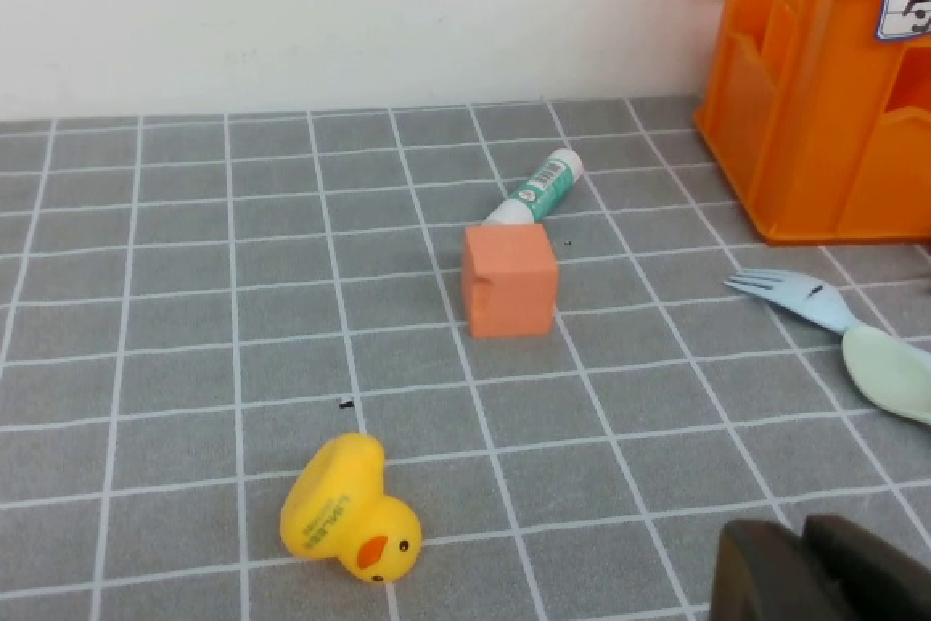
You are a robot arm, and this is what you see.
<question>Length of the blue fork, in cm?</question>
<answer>5.9</answer>
